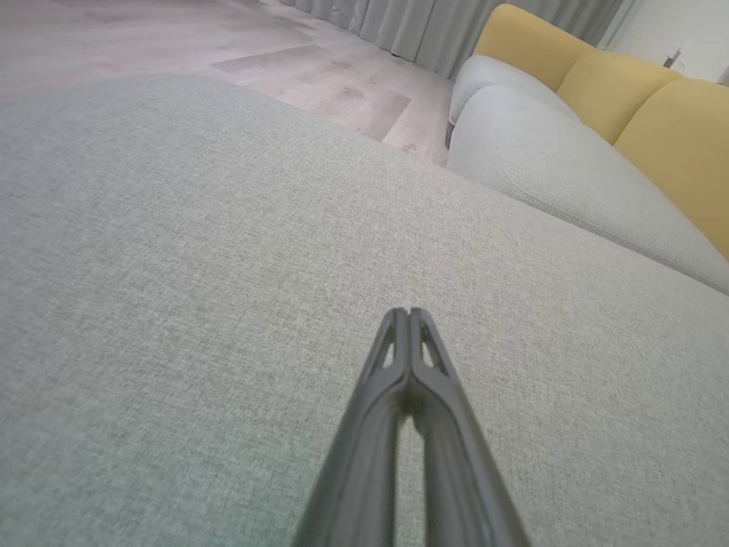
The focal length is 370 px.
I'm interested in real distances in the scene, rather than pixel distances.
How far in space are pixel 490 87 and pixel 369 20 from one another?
2384 mm

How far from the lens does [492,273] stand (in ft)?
0.816

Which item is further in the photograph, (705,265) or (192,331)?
(705,265)

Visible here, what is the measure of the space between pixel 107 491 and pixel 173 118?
0.268 metres

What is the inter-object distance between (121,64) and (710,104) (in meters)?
1.818

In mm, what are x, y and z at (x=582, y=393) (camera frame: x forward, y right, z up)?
(189, 120, -66)

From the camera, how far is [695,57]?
1591 mm

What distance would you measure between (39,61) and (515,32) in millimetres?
2413

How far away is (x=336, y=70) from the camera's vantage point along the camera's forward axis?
2.116 meters

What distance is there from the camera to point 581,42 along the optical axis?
7.458ft

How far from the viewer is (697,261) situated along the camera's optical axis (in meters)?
0.584

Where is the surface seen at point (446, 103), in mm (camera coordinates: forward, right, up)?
(2466, 544, 1127)

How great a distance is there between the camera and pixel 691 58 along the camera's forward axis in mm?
1610

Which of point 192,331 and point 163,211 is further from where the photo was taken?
point 163,211

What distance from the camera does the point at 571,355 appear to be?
0.686ft

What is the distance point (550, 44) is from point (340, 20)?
1838 millimetres

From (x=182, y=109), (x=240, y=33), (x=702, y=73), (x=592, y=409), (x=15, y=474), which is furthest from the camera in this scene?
(x=240, y=33)

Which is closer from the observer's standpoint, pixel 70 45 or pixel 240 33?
pixel 70 45

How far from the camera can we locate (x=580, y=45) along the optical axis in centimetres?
225.2

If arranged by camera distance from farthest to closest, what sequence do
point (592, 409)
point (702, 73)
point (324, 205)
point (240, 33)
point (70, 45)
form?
point (240, 33) > point (702, 73) > point (70, 45) > point (324, 205) > point (592, 409)

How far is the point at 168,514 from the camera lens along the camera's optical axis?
0.377 feet

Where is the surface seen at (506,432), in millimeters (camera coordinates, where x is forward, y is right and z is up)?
(161, 65, -73)

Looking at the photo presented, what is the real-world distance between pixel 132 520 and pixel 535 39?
291.1 cm
